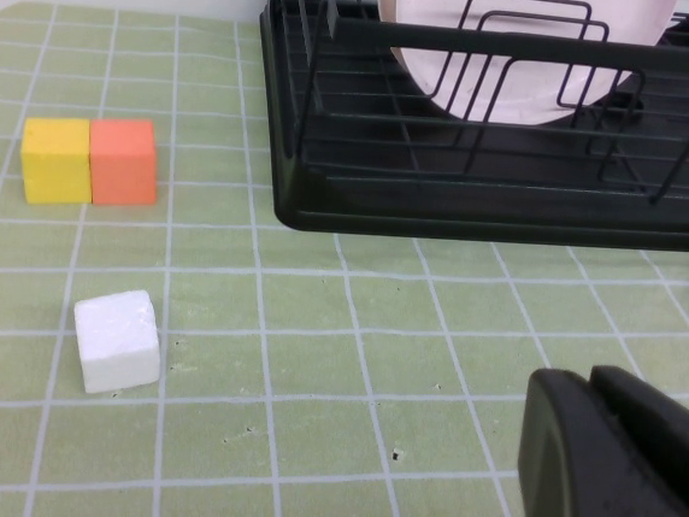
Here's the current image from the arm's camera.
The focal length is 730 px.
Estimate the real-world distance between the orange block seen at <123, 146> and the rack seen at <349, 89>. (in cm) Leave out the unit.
19.5
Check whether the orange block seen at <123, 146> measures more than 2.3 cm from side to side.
Yes.
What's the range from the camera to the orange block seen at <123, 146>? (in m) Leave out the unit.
0.413
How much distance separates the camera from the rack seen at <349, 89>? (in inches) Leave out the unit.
21.2
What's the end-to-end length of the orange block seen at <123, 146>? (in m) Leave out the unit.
0.050
